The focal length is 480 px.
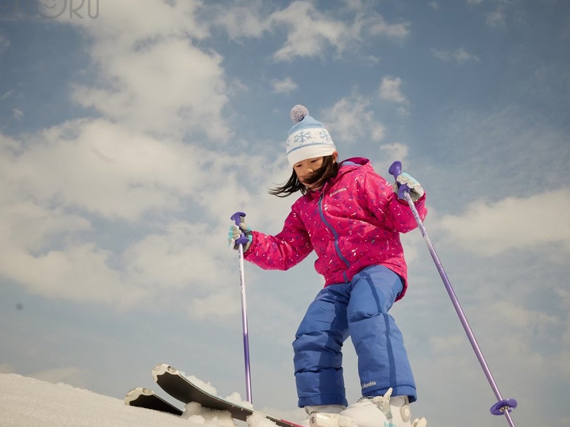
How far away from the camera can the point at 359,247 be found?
380cm

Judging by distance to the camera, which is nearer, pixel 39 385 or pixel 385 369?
pixel 39 385

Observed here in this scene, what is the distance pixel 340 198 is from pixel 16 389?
8.95ft

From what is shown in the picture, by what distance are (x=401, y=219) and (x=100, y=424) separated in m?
2.72

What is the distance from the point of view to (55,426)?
1512mm

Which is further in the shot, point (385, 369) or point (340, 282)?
point (340, 282)

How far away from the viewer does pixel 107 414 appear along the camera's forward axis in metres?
1.87

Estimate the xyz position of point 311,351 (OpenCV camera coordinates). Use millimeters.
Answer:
(200, 1011, 3497)

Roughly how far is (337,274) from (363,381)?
0.98 meters

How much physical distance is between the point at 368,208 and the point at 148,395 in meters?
2.27

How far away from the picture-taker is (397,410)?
293 cm

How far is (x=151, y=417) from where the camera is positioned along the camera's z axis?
79.9 inches

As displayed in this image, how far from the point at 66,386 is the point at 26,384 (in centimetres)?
43

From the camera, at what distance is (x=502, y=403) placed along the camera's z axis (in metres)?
3.02

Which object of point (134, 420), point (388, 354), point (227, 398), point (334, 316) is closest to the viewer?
point (134, 420)

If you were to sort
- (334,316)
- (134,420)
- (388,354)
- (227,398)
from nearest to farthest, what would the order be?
1. (134,420)
2. (227,398)
3. (388,354)
4. (334,316)

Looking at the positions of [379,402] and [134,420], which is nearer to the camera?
[134,420]

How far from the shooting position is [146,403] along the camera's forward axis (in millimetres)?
2479

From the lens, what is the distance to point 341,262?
3.88m

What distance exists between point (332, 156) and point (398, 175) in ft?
3.02

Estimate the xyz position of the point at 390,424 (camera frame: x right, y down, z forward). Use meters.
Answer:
(0.63, 1.26, 2.83)

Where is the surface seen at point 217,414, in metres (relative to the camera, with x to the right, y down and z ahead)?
(-0.35, 1.05, 2.53)

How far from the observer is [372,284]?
347 cm
